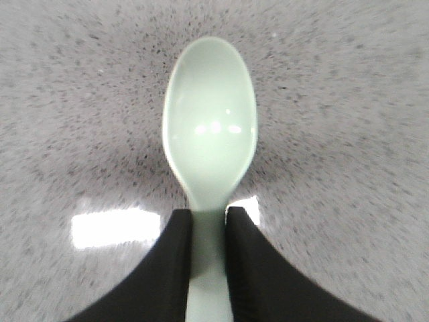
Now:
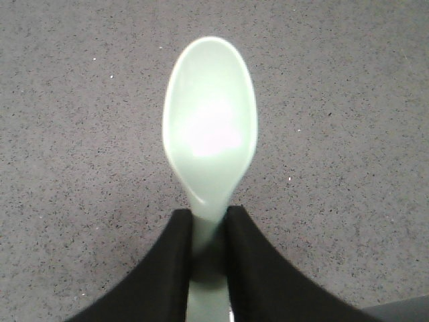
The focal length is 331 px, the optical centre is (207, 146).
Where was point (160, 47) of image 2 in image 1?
out of view
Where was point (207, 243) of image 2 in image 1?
moved
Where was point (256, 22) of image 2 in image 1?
out of view
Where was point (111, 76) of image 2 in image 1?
out of view
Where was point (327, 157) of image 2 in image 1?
out of view
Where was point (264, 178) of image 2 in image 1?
[354, 208]
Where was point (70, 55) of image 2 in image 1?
out of view
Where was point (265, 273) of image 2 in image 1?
on the gripper
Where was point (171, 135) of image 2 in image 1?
moved
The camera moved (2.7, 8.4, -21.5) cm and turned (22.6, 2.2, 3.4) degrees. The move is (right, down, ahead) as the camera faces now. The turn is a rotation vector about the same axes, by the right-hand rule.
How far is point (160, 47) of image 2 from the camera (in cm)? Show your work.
In image 1: out of view, so can't triangulate
Depth ~ 48.2 cm
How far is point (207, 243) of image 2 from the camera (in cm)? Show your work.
In image 1: it moved, so can't triangulate
Depth ~ 11.3 cm
